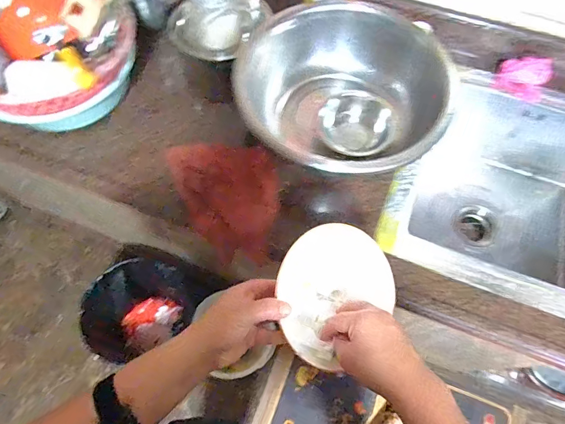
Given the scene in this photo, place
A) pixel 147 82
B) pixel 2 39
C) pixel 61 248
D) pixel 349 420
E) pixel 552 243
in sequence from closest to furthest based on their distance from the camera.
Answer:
1. pixel 2 39
2. pixel 147 82
3. pixel 552 243
4. pixel 349 420
5. pixel 61 248

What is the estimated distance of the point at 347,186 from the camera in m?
0.730

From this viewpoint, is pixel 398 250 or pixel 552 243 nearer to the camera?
pixel 398 250

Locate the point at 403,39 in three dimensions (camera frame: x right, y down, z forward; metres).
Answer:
(0.226, -0.320, 0.701)

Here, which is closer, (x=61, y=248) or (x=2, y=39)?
(x=2, y=39)

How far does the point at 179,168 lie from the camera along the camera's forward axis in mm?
743

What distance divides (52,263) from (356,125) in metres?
1.306

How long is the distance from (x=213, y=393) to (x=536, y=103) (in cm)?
123.4

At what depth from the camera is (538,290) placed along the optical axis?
65.7 cm

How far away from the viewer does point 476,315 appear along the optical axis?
627mm

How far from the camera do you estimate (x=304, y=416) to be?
4.179 feet

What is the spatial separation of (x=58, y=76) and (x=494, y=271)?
0.899 m

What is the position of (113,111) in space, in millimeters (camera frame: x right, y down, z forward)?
(-350, -209, 779)

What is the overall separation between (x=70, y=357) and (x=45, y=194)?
631 mm

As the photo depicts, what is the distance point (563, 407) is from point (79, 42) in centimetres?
164.4

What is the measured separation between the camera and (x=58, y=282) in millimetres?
1456

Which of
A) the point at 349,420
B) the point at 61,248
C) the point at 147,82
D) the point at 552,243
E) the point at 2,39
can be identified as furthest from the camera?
the point at 61,248

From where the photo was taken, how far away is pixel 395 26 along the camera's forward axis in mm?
690

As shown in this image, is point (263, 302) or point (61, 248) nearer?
point (263, 302)

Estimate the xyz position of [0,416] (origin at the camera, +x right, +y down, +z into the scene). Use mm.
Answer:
(-962, 697, 1285)

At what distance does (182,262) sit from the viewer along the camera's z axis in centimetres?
129.1

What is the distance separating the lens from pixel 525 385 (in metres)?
1.256

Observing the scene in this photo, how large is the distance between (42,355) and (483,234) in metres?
1.499
